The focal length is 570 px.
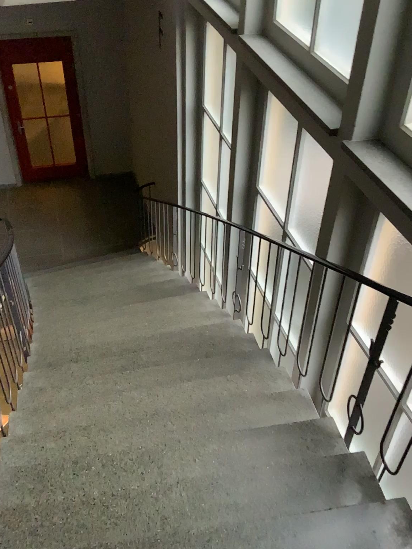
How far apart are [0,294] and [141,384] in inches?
39.2

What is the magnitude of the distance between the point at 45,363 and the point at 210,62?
288cm

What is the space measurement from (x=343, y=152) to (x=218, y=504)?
5.70 ft

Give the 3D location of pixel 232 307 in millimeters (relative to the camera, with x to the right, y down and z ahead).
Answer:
(211, 267, 4601)

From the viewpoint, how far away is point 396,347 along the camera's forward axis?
112 inches

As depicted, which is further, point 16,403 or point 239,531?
point 16,403

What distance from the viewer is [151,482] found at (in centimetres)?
235

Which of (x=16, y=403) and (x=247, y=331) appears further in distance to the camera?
(x=247, y=331)

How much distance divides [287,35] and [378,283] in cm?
176

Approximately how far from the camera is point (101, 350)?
4101mm

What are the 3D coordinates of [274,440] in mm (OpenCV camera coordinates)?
(323, 782, 2660)

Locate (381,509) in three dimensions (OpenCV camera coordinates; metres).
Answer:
(0.64, 0.86, 2.07)

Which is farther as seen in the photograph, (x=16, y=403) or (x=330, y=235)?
(x=16, y=403)

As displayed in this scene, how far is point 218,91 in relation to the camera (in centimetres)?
479

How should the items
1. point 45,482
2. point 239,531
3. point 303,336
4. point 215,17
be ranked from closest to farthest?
point 239,531 → point 45,482 → point 303,336 → point 215,17

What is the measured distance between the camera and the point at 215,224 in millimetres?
4852

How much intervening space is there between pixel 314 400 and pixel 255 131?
7.29 feet

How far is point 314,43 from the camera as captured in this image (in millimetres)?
3360

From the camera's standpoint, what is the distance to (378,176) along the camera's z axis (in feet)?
8.32

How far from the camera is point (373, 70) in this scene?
8.45ft

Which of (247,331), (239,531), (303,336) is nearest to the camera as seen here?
(239,531)

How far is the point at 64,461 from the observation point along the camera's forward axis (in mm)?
2577

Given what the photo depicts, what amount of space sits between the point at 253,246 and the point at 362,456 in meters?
2.07
